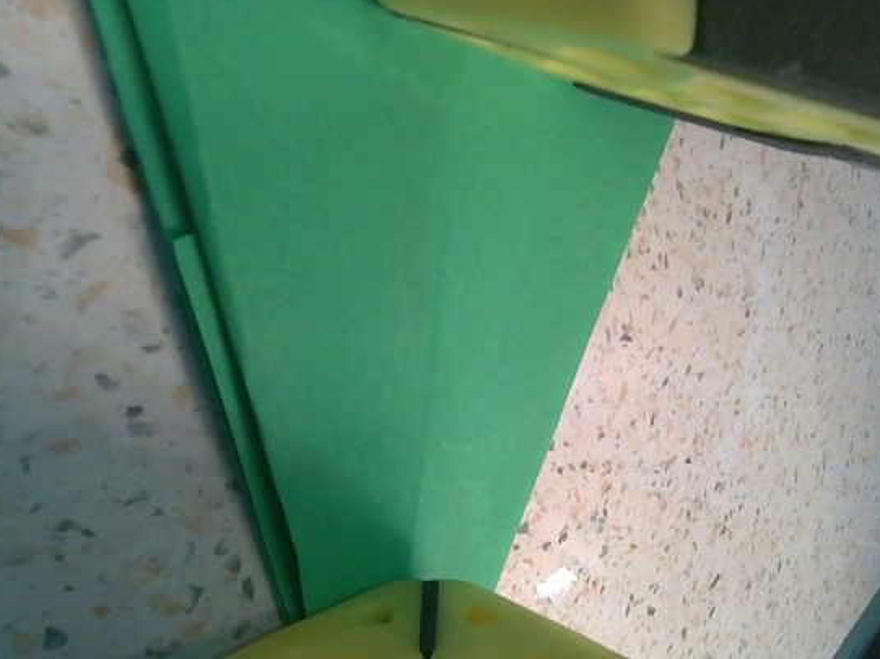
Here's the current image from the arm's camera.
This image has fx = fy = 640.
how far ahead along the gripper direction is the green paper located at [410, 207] Around 14mm.
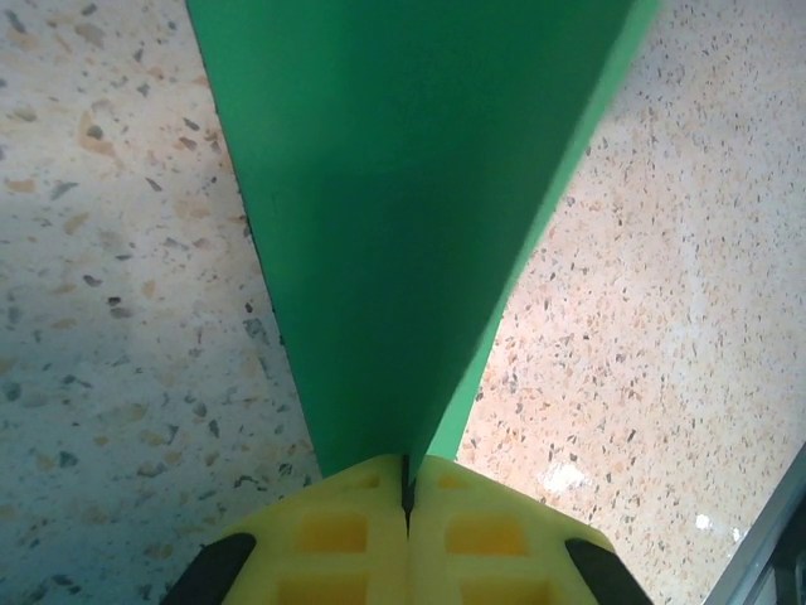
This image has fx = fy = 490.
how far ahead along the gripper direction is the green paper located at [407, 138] Around 32mm.
